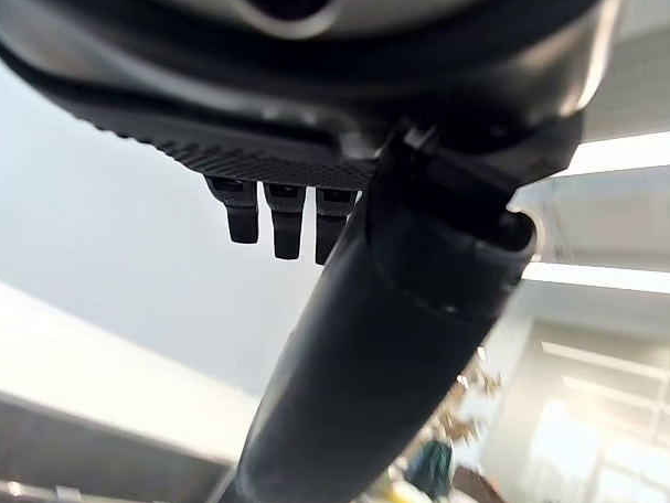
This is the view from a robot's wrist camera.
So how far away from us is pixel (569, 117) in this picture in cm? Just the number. 5.0
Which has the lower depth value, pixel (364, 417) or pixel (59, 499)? pixel (364, 417)
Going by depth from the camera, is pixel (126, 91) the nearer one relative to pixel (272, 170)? yep
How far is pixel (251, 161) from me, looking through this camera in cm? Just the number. 6.9
